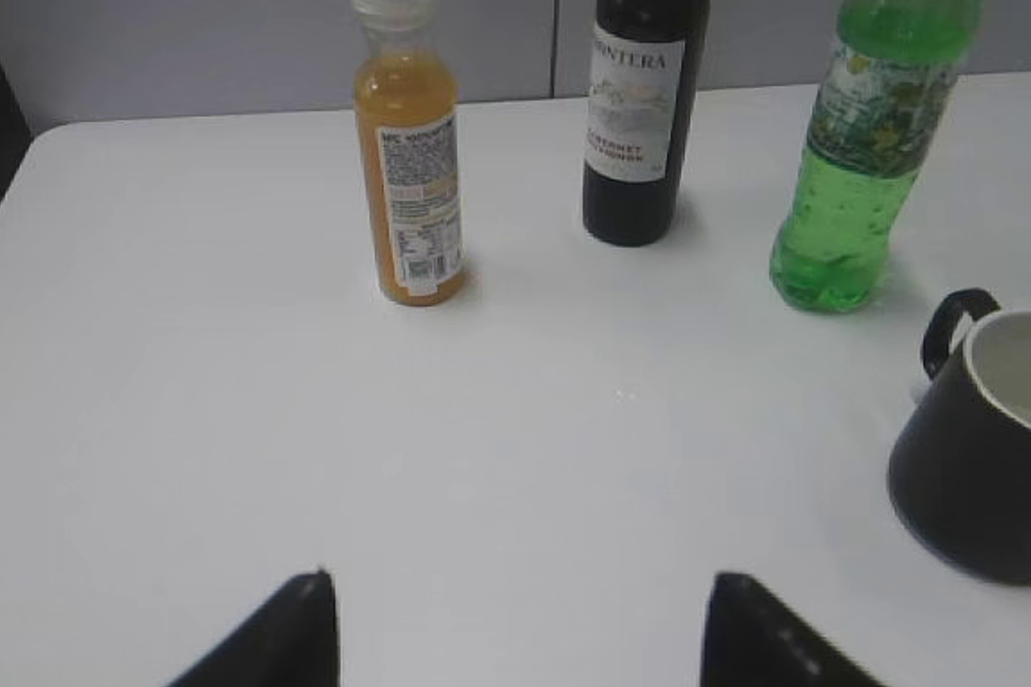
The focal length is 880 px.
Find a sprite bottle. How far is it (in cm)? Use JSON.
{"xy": [901, 49], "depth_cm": 39.1}
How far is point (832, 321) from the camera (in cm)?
49.5
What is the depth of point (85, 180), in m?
0.596
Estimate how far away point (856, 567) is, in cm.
38.6
